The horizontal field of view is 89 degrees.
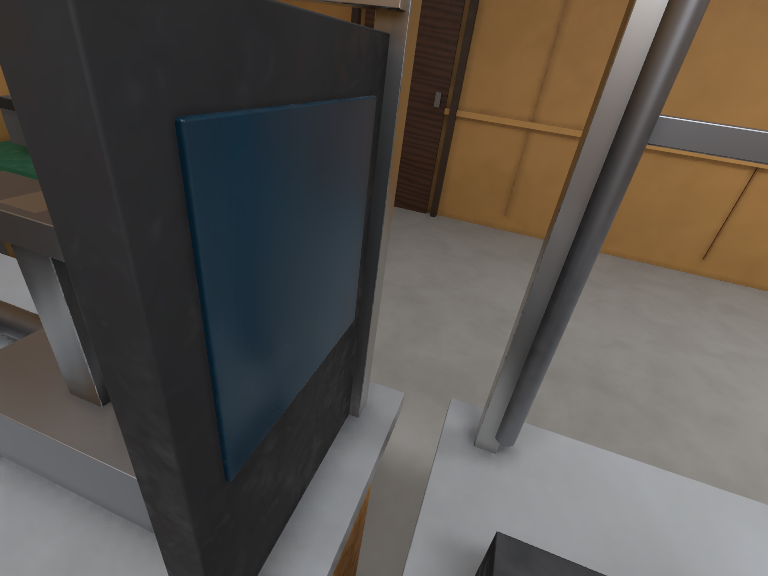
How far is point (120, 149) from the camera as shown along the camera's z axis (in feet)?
0.569

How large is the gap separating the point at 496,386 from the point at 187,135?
563 mm

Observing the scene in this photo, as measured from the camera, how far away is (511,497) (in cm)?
62.6

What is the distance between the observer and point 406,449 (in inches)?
61.91

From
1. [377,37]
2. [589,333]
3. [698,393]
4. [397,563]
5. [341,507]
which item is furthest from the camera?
[589,333]

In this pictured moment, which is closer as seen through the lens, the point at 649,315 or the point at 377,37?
the point at 377,37

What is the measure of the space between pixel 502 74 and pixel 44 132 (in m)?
3.751

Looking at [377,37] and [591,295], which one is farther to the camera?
[591,295]

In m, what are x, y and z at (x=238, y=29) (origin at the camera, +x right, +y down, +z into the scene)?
(-0.081, -0.145, 0.220)

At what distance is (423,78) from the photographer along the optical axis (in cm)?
347.1

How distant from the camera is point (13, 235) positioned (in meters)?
0.407

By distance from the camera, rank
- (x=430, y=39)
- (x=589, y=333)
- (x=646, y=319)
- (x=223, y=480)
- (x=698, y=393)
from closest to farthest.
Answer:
(x=223, y=480)
(x=698, y=393)
(x=589, y=333)
(x=646, y=319)
(x=430, y=39)

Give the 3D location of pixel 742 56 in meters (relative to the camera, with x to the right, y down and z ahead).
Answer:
(2.536, -1.638, 2.774)

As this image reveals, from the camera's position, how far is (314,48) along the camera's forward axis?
0.971ft

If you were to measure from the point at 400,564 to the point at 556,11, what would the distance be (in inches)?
145.35

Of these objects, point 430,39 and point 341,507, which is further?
point 430,39

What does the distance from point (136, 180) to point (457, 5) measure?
12.377 ft

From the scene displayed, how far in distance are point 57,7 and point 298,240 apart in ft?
0.703

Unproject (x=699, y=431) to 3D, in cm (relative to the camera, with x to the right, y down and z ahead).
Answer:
(149.0, 67.8, 185.2)

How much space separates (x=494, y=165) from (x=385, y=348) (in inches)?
92.79

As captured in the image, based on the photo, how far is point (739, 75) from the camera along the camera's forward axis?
2.823m

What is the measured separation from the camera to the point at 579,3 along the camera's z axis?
9.631 feet

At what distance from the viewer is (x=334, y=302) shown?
1.558 feet
